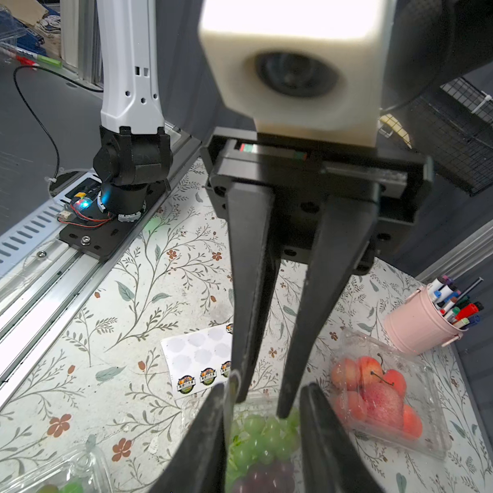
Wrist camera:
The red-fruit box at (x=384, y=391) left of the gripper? No.
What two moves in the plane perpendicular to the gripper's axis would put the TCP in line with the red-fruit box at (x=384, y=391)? Right 0.165 metres; down 0.271 metres.
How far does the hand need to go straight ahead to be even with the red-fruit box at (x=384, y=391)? 0.207 metres.
